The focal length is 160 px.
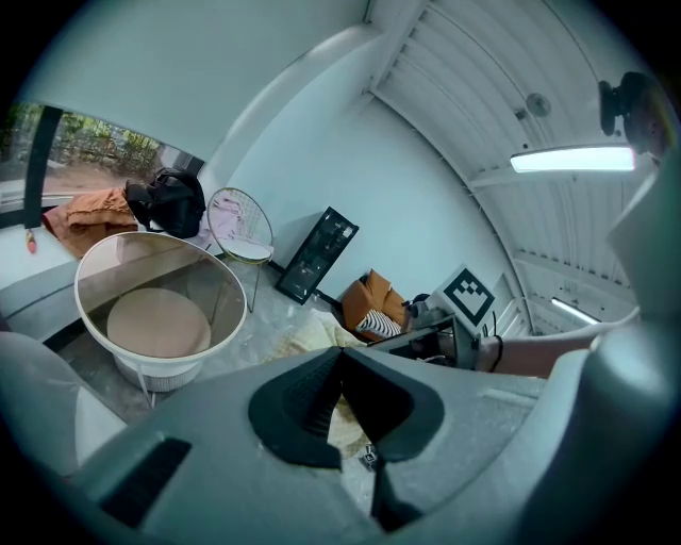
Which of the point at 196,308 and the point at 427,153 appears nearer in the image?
the point at 196,308

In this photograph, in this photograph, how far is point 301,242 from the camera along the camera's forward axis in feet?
6.667

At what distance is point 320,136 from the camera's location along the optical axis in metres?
1.687

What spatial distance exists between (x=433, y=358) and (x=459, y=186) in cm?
293.8

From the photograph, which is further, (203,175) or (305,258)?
(305,258)

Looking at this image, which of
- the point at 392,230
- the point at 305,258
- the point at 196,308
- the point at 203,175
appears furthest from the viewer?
the point at 392,230

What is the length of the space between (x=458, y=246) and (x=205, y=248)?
10.426 feet

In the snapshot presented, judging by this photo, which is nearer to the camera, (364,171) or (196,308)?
(196,308)

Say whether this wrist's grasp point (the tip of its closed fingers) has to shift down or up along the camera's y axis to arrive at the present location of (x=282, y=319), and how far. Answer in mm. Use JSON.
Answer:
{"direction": "down", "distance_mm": 419}

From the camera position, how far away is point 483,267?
249.5cm

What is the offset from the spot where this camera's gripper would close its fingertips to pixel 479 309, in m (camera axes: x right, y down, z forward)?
(0.142, -0.008, 0.030)

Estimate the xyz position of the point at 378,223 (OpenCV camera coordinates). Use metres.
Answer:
(0.496, -0.593, 2.067)

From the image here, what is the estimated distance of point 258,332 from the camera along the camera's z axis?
1.045 meters

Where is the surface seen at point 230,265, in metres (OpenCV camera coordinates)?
(-1.132, -0.019, 1.454)

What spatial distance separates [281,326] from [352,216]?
1523 mm

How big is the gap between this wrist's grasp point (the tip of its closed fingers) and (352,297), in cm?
199.0

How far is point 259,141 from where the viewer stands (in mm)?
801

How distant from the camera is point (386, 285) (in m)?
2.201

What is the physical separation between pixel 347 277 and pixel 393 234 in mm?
867

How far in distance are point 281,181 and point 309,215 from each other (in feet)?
1.831

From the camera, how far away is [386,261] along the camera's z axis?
2.220 metres

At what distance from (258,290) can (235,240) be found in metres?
0.707

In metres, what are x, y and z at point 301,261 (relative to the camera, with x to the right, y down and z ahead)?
(-0.418, -0.065, 1.674)

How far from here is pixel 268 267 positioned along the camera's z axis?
2005mm

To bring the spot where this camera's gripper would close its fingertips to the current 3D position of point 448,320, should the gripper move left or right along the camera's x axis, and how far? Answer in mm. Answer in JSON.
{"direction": "right", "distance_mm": 104}

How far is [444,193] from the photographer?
6.723 feet

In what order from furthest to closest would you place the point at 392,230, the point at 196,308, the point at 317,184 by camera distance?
the point at 392,230 > the point at 317,184 > the point at 196,308
